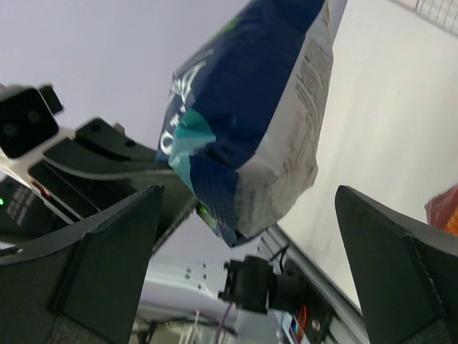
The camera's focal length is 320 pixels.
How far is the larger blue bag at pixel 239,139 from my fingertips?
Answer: Around 0.048 m.
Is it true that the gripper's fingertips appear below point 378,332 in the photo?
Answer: No.
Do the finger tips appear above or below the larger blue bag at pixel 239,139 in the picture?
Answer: Below.
